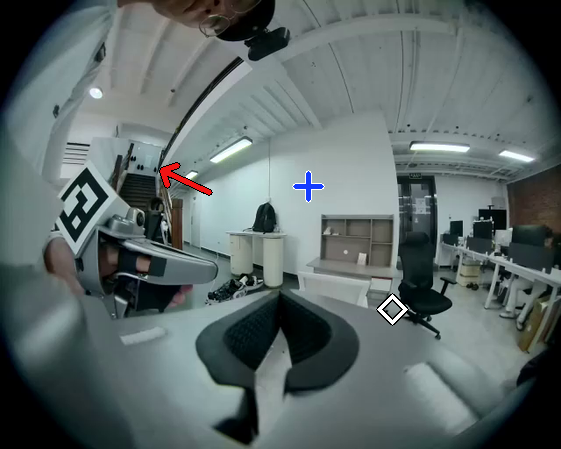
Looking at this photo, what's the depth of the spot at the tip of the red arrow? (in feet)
9.6 feet
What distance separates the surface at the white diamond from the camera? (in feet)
4.0 feet
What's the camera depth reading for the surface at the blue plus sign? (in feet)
6.4 feet
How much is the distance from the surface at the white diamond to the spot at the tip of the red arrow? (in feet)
18.9 feet
